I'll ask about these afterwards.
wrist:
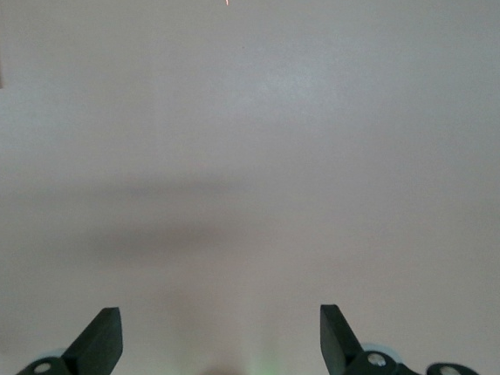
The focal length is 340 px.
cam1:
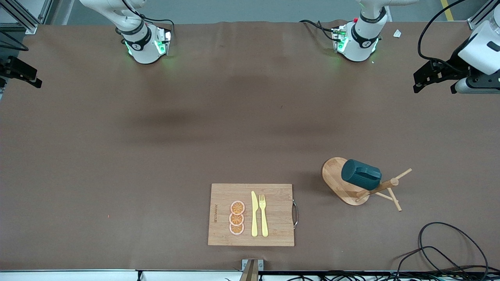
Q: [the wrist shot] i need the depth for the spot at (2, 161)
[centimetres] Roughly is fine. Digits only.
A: 61
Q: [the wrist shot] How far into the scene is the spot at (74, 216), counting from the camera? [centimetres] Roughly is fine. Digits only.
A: 64
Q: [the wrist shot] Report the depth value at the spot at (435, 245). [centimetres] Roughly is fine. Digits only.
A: 67
